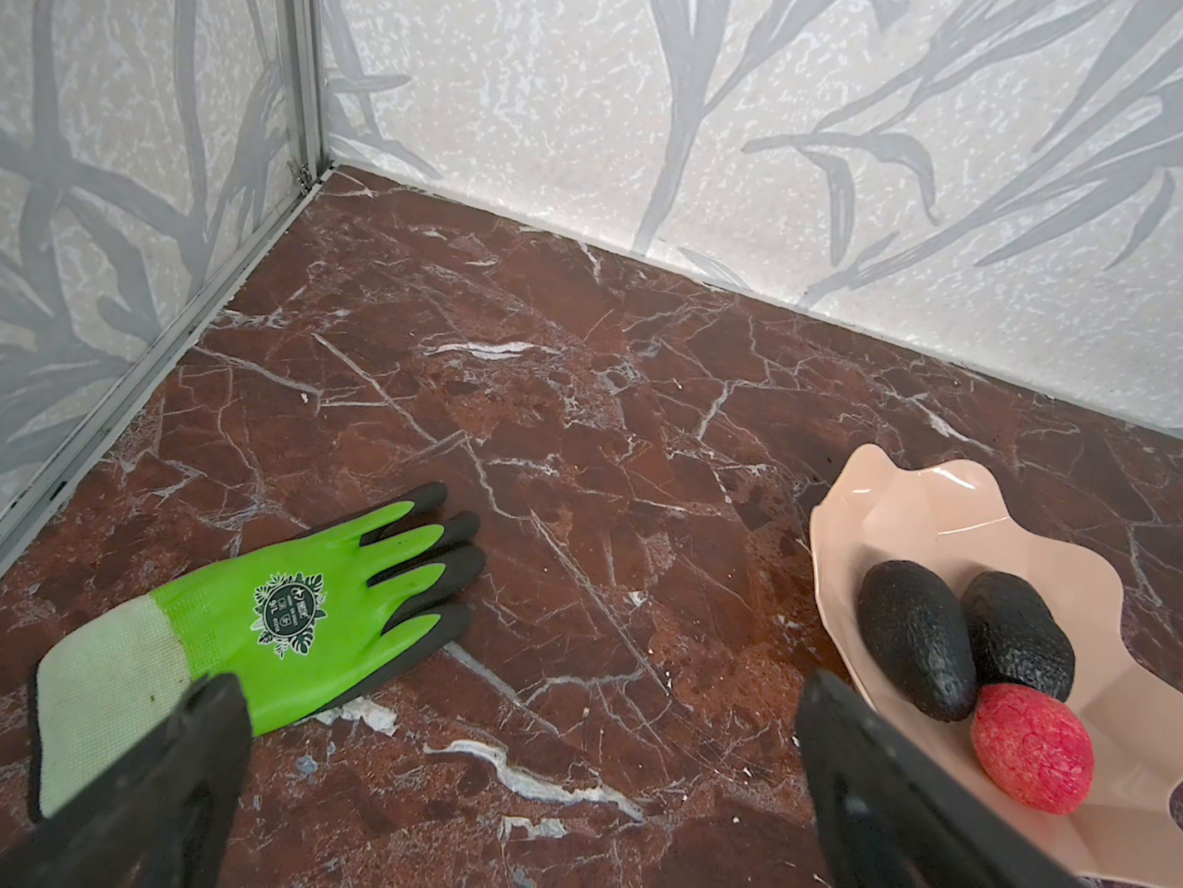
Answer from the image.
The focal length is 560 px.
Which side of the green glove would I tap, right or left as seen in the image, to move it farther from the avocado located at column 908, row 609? right
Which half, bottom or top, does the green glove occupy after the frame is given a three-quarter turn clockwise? bottom
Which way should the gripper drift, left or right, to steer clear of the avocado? left
